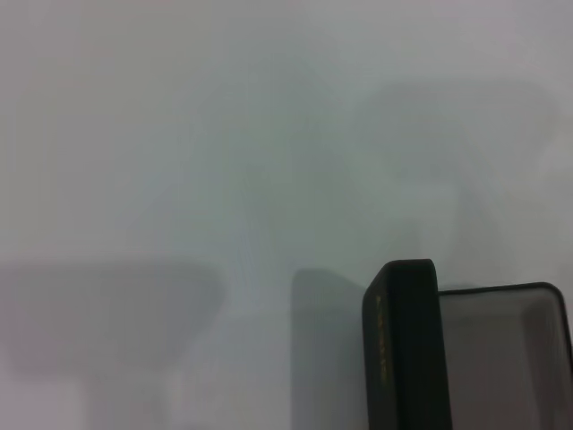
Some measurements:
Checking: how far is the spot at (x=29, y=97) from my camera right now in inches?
About 11.4 inches.

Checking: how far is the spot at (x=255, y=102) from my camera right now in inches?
About 11.6 inches.

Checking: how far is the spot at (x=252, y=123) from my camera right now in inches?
About 11.4 inches.

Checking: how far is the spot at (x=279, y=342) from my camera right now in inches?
About 10.0 inches.

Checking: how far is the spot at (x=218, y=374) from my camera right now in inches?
About 9.8 inches.

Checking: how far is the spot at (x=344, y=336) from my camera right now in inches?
About 10.1 inches.

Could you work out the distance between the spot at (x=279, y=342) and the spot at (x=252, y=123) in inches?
About 4.5 inches.

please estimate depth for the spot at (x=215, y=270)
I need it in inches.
About 10.4 inches.

